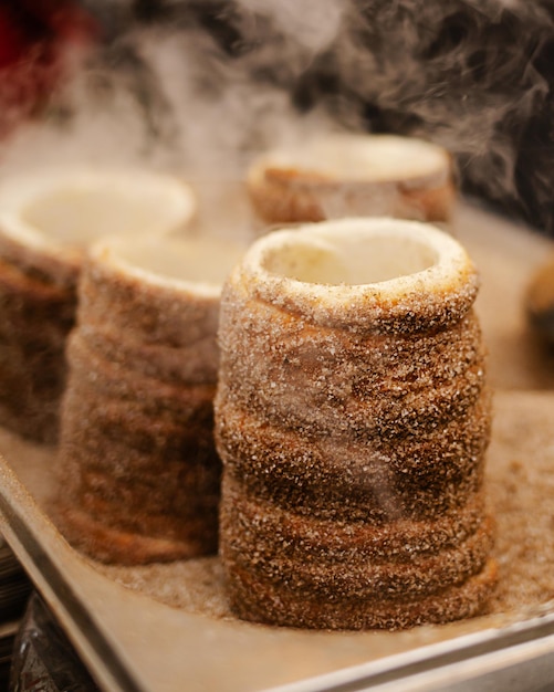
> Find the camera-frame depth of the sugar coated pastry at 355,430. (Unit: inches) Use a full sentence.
The sugar coated pastry at 355,430 is at a depth of 13.1 inches.
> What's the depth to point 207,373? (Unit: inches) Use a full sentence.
From the lens, point 207,373 is about 15.4 inches away.
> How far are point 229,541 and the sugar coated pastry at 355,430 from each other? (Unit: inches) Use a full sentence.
From point 229,541 to the sugar coated pastry at 355,430 it is 2.2 inches.
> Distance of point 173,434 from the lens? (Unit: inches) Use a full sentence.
Relative to the camera, point 173,434 sits at a depth of 15.7 inches.
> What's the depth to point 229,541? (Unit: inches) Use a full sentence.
In this image, the depth of point 229,541 is roughly 14.3 inches.
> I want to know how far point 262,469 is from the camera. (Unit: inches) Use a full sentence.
From the look of it, point 262,469 is 13.5 inches from the camera.
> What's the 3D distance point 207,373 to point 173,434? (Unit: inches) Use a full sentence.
The real-world distance between point 207,373 and point 173,434 is approximately 0.9 inches.
